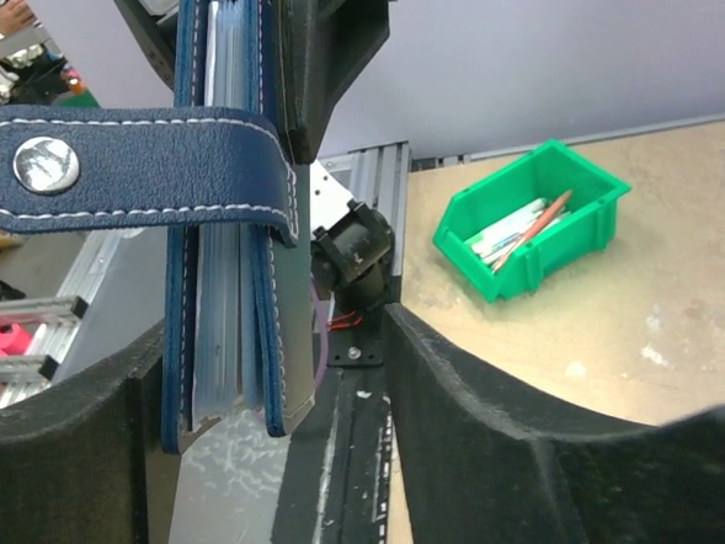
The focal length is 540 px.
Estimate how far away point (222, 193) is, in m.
0.093
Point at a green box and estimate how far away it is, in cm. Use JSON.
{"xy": [552, 171], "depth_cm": 63.3}
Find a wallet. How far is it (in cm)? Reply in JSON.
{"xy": [182, 168], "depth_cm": 9.0}
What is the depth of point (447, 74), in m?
0.744
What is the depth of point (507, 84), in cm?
73.8
